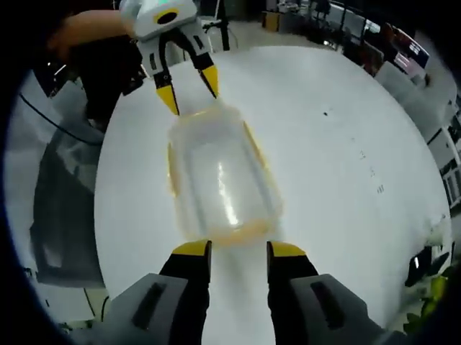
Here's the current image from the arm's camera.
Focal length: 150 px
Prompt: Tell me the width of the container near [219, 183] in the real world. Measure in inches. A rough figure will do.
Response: 6 inches

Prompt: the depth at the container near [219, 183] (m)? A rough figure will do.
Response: 0.23 metres

